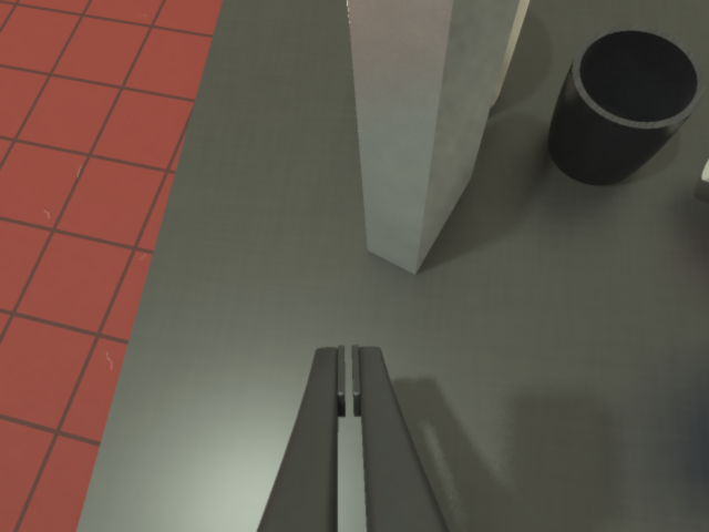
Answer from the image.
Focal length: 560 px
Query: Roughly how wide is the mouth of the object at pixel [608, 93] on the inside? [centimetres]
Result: 4.6 centimeters
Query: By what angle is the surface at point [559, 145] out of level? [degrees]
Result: 84 degrees
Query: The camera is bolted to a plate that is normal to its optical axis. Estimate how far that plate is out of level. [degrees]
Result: 21 degrees
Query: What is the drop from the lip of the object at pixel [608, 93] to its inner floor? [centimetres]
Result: 4.6 centimeters
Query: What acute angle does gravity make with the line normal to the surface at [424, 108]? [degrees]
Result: 90 degrees
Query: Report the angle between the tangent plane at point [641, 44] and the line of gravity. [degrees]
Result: 0 degrees
